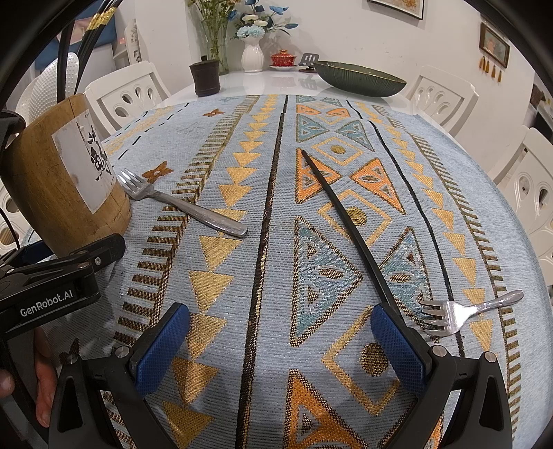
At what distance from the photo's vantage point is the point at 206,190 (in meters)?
0.169

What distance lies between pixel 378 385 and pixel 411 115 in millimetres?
525

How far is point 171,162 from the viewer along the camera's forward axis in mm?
202

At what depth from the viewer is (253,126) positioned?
0.805 feet

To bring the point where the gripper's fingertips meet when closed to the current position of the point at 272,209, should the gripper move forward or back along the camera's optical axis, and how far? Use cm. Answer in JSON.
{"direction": "forward", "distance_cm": 2.4}

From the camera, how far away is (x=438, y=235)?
0.448ft

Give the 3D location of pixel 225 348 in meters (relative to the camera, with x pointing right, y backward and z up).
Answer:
(-0.026, -0.097, -0.053)

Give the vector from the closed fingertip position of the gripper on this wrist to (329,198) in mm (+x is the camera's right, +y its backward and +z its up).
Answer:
(40, -30, 72)

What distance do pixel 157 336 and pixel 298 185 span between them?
0.146m

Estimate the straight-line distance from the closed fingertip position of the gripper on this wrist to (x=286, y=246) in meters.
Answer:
0.036

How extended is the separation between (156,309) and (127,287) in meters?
0.032

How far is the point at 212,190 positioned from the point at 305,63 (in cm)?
84.0

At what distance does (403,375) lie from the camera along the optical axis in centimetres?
6.3

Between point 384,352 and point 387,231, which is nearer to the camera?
point 384,352

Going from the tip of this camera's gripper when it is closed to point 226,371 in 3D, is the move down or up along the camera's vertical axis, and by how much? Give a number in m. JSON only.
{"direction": "down", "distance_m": 0.026}

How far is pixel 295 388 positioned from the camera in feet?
0.278

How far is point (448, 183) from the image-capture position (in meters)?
0.179

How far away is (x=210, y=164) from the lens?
19.2cm

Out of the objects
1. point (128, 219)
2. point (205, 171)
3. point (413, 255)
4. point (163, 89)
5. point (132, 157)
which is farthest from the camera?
point (163, 89)

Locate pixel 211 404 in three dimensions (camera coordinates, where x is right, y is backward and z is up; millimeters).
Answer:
(-32, -78, -78)

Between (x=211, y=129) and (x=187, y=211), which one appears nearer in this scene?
(x=187, y=211)

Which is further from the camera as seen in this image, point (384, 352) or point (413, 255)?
point (413, 255)

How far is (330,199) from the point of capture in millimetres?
158

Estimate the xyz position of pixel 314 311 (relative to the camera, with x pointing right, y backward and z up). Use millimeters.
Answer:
(20, -109, -36)

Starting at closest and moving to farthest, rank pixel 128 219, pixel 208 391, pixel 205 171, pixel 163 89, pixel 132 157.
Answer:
pixel 208 391, pixel 128 219, pixel 205 171, pixel 132 157, pixel 163 89

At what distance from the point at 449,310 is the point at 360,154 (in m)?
0.174

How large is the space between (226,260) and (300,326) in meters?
0.060
